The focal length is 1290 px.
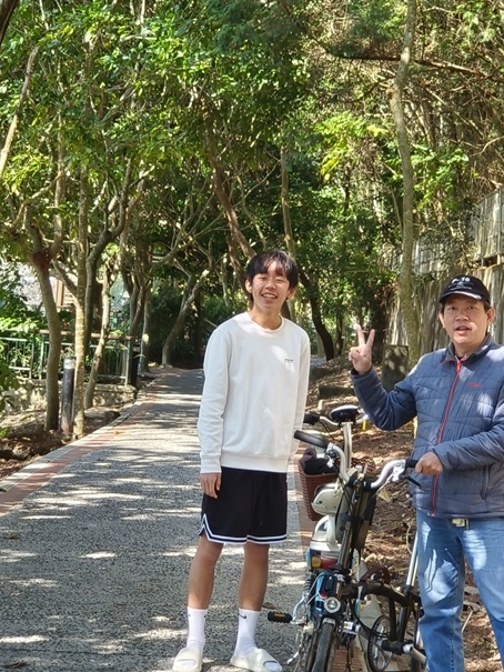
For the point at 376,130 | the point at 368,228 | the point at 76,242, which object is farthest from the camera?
the point at 368,228

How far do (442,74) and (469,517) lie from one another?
14.0m

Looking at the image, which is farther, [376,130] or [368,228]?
[368,228]

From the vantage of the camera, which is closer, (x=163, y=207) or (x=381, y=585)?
(x=381, y=585)

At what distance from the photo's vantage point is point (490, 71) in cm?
1760

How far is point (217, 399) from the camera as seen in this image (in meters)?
5.80

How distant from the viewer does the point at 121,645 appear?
6348mm

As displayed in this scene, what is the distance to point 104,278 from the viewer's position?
33.8m

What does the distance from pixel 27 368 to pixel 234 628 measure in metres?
18.5

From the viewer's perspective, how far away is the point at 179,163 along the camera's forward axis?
22206 millimetres

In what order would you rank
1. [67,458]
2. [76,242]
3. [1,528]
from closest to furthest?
[1,528]
[67,458]
[76,242]

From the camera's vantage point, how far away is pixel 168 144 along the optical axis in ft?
60.7

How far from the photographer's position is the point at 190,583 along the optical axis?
590 centimetres

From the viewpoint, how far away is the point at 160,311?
4937cm

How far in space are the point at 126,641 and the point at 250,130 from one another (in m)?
18.2

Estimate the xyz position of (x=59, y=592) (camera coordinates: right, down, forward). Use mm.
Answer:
(-1096, 1456, 7422)

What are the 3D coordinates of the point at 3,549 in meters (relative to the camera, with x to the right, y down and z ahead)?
(-1.64, 1.41, 8.60)

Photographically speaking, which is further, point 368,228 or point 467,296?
point 368,228

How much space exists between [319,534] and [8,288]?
21.6 m

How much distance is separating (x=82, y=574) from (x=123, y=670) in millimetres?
2067

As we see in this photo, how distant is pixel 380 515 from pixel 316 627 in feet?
20.9

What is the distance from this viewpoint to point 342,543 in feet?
17.8

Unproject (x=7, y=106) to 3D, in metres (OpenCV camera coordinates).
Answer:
(-3.50, -3.28, 18.32)
